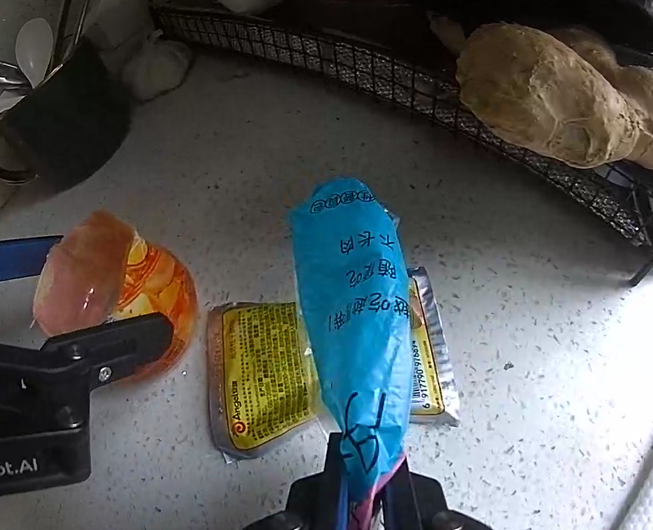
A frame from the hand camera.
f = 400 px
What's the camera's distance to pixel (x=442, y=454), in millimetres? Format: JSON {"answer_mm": 132}
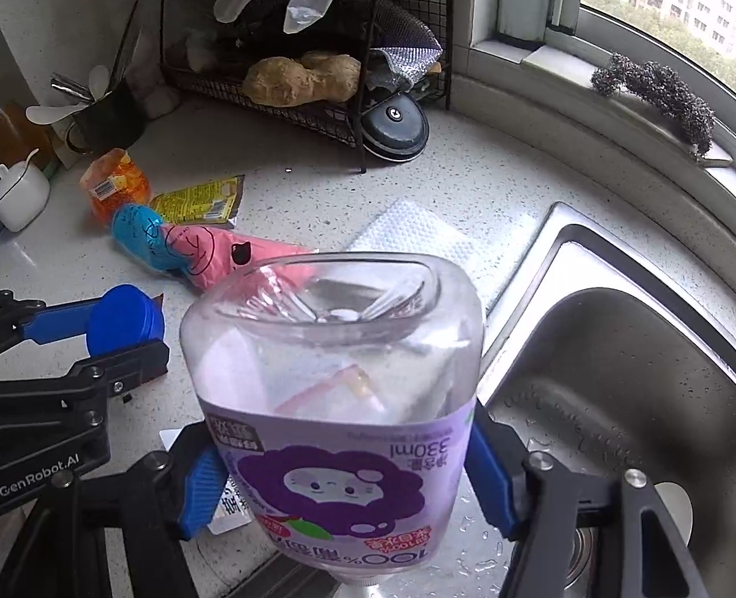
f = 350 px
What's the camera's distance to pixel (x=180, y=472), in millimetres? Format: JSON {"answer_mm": 68}
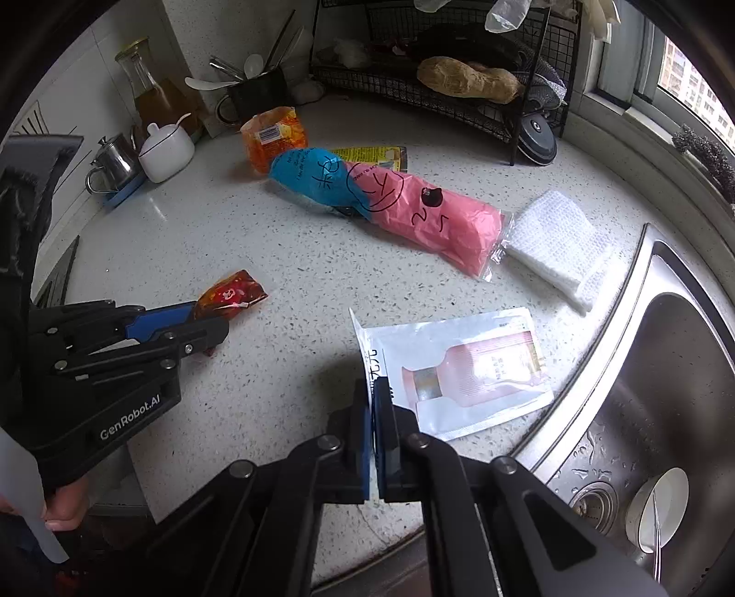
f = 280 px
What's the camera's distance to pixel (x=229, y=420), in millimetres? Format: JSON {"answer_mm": 139}
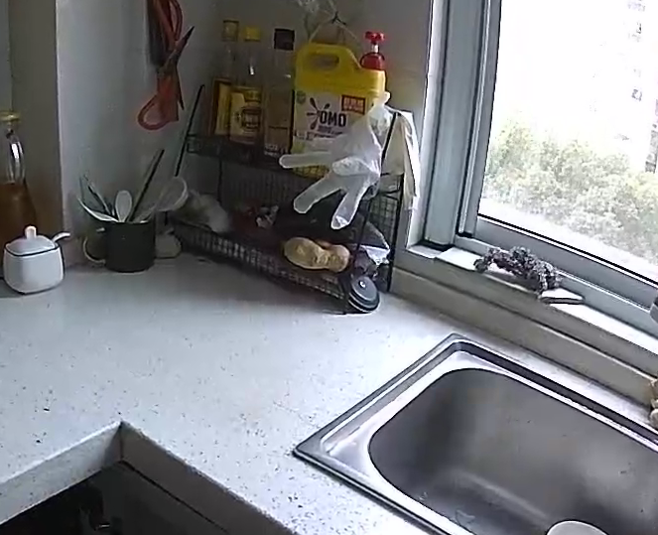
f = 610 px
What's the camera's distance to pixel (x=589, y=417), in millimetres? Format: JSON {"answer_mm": 744}
